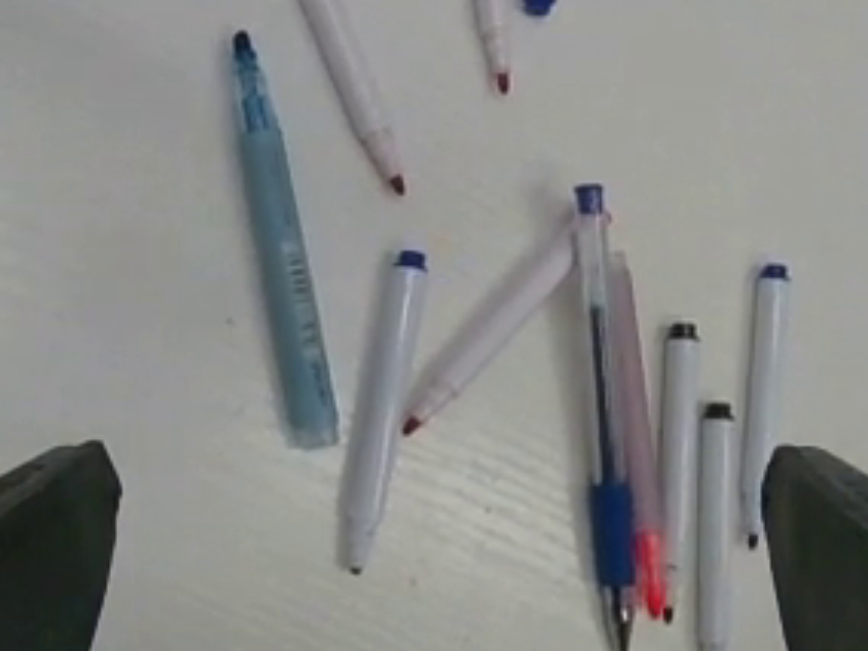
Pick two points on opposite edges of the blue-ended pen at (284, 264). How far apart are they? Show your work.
Physical size ~ 10.5 cm
Opposite edges: (241, 31), (318, 446)
Size in pixels = sqrt((318 - 241)**2 + (446 - 31)**2) = 422 px
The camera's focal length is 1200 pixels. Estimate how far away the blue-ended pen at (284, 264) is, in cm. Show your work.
Distance = focal length * physical size / size in pixels = 1200 * 10.5 / 422 = 29.9 cm
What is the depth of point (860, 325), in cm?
39.1
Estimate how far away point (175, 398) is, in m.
0.290
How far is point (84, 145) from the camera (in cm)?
28.4
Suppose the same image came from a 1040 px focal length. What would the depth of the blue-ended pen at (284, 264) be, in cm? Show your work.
Distance = focal length * physical size / size in pixels = 1040 * 10.5 / 422 = 25.9 cm
